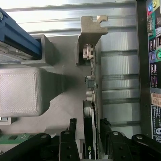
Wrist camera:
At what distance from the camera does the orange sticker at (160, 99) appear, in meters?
0.176 meters, roughly.
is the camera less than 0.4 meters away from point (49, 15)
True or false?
True.
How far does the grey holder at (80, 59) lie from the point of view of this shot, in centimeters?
Estimated at 18.6 centimeters.
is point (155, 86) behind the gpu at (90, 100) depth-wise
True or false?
True.
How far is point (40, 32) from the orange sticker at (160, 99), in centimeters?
Looks like 20.8 centimeters.
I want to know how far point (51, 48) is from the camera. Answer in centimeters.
About 20.2 centimeters.
